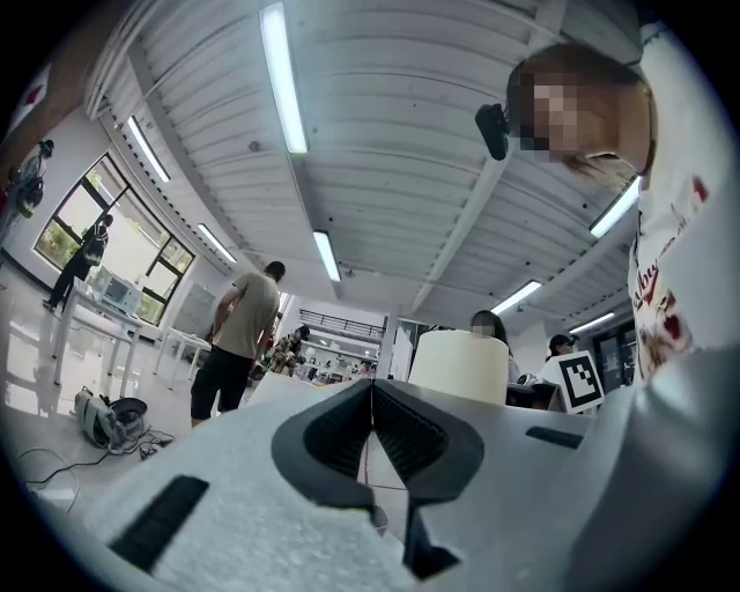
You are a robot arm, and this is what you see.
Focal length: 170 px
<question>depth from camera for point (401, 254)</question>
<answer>around 108.3 inches</answer>
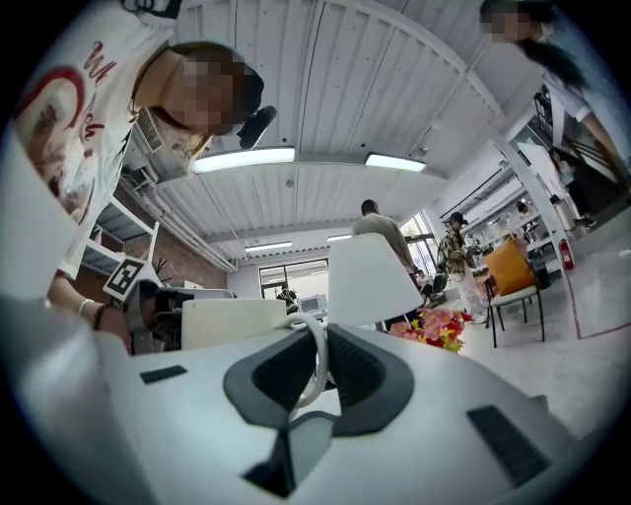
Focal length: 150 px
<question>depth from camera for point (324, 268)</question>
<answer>around 210.6 inches</answer>
